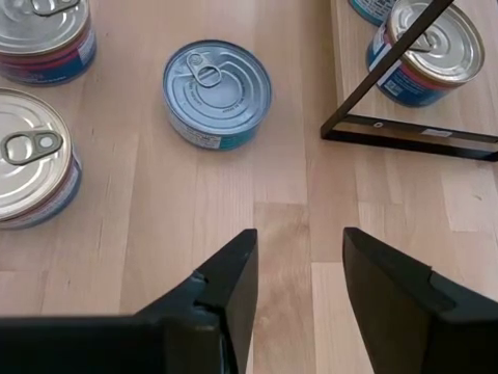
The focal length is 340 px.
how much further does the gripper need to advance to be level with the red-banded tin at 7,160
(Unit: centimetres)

10.0 cm

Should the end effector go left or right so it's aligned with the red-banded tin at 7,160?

left

